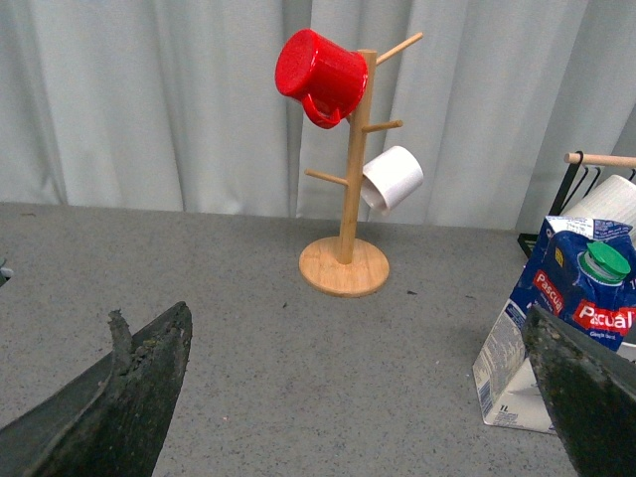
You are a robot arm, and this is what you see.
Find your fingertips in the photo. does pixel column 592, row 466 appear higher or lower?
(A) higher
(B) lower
B
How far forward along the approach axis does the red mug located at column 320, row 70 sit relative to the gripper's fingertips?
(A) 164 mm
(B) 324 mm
B
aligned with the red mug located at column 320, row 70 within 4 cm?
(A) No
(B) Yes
B
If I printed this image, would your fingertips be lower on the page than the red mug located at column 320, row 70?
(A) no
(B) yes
B
